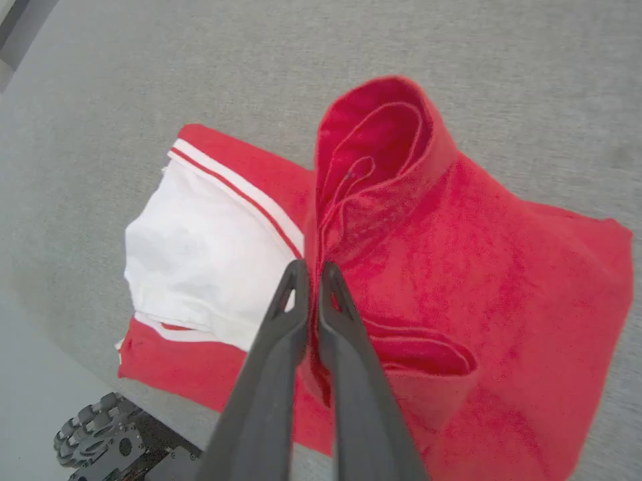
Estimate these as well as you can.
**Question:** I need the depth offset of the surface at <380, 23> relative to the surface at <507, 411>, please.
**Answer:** 8.9 centimeters

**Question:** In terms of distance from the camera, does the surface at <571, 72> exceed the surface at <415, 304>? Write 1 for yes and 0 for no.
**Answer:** 1

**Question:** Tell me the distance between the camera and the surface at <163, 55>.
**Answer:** 30.7 centimeters

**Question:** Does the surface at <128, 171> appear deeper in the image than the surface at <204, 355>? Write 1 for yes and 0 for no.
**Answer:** 1

